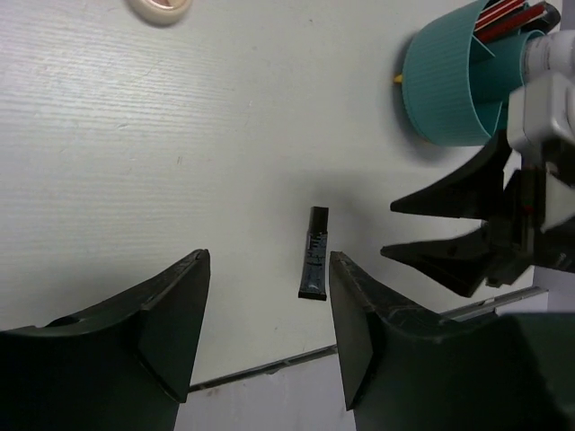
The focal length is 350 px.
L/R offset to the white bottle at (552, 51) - 24.0 cm to the right
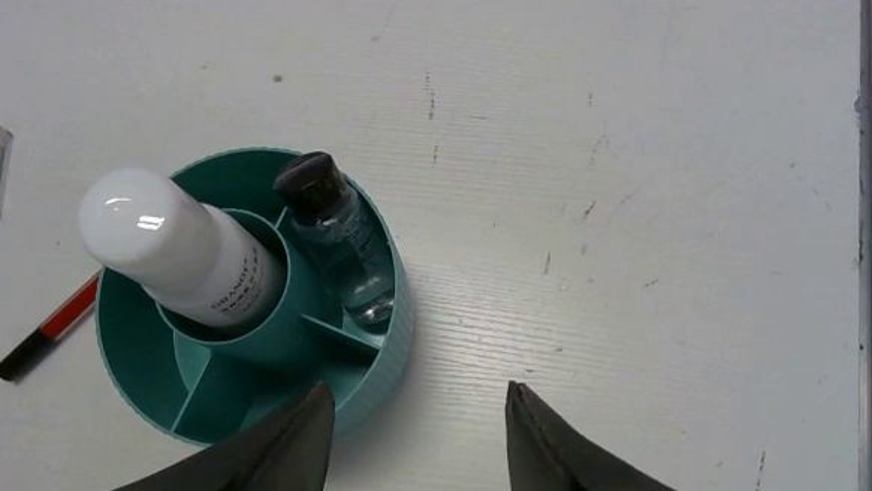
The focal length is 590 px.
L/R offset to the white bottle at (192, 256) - 8.2 cm to the left
